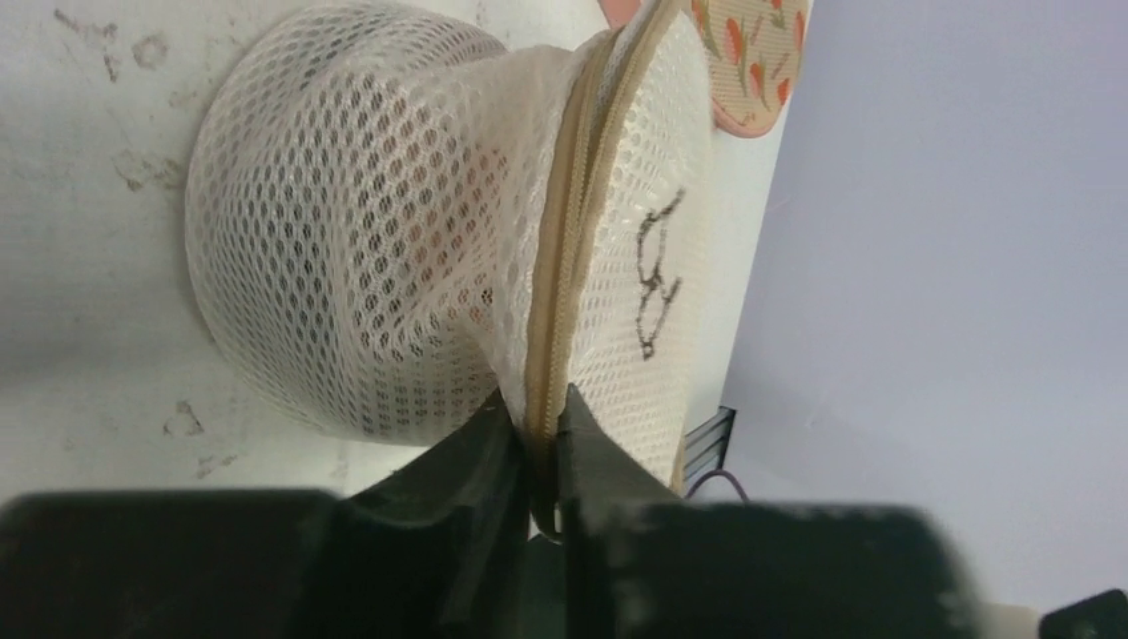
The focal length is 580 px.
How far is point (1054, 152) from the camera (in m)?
0.57
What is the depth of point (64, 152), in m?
0.15
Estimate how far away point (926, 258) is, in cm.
64.1
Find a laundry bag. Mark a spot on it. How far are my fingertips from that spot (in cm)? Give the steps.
Where the fingertips would meet: pixel (541, 392), depth ≈ 14.9 cm
Laundry bag: pixel (448, 212), depth ≈ 13.0 cm
Forward = object depth - fingertip depth = 13.0 - 14.9 = -1.9 cm
Right of the fingertips ≈ -2.0 cm
Down from the fingertips ≈ -4.3 cm
Total distance = √(forward² + right² + down²) = √((-1.9)² + (-2.0)² + (-4.3)²) = 5.1 cm
